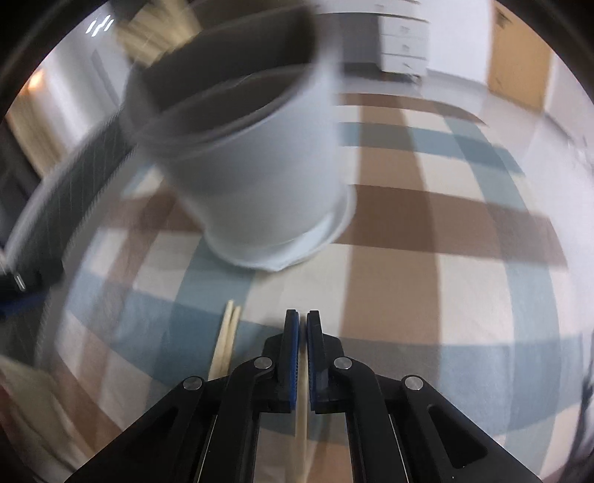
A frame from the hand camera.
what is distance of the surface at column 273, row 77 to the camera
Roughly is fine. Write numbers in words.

Seven centimetres

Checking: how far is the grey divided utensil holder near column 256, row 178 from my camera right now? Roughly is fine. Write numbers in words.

Nine centimetres

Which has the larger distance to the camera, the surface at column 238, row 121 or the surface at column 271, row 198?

The surface at column 271, row 198

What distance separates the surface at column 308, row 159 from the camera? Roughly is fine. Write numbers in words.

Nine centimetres

